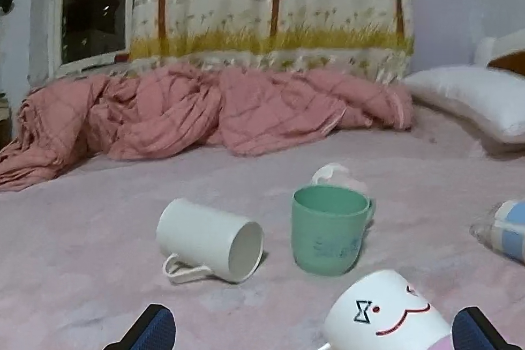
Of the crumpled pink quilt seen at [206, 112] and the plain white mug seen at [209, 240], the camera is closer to the plain white mug.
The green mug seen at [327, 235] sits fourteen inches from the camera.
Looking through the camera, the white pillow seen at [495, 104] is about thirty-one inches away.
